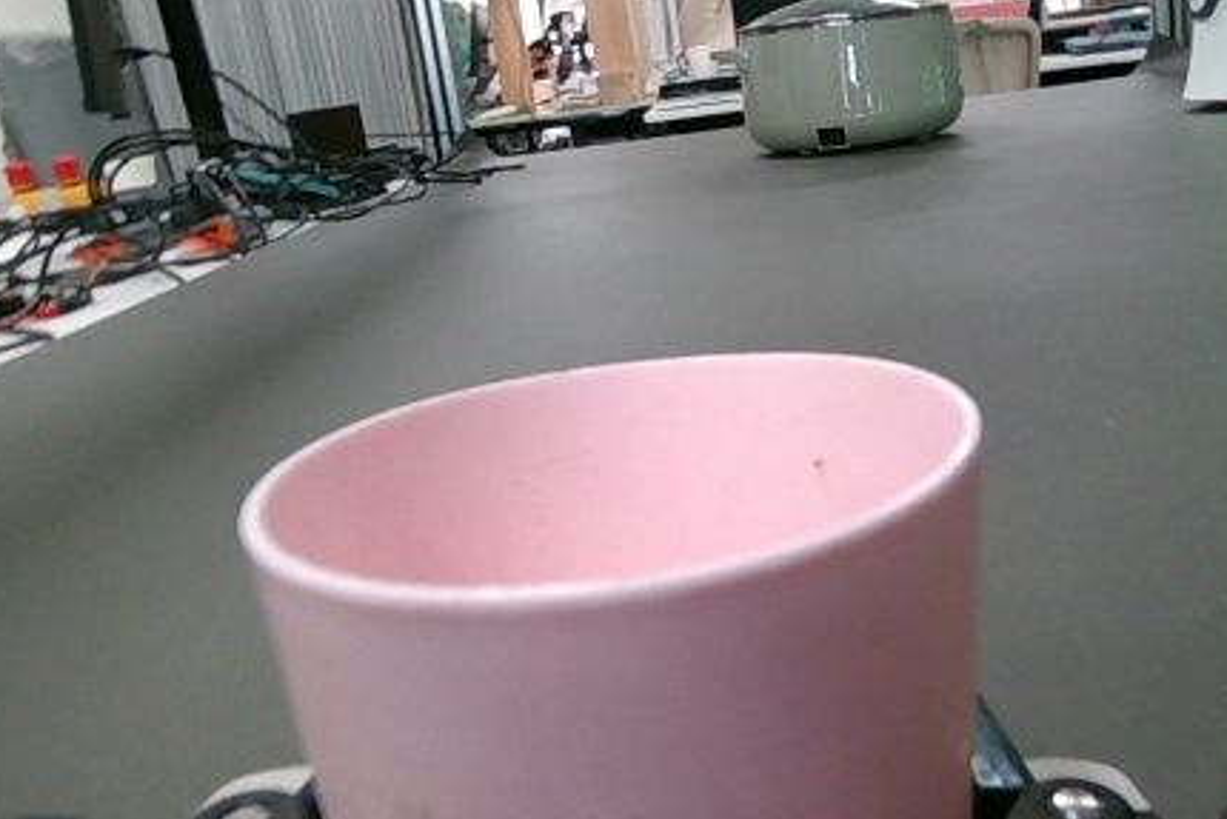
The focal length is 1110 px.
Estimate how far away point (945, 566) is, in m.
0.093
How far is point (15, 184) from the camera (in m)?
1.704
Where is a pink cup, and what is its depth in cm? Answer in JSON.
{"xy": [623, 629], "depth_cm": 7.8}
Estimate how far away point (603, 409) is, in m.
0.145
